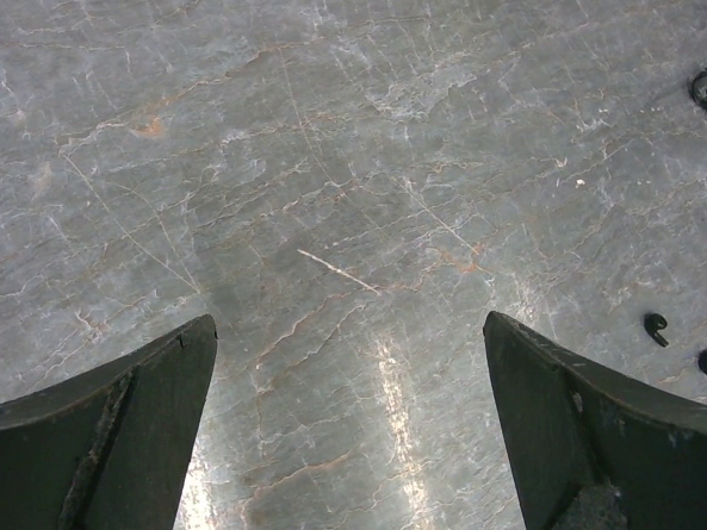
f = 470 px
The distance between the lens and the spot at (460, 105) is 38.8 centimeters.
Relative to the camera, the spot at (129, 94) sits at a depth of 32.5 centimeters.
The vector from the spot at (460, 105) to the spot at (129, 94) has a length of 25.5 centimeters.
In camera coordinates, the spot at (292, 347) has a depth of 33.1 centimeters.
In this photo, of the spot at (501, 390) and the spot at (706, 66), the one closer to the camera is the spot at (501, 390).
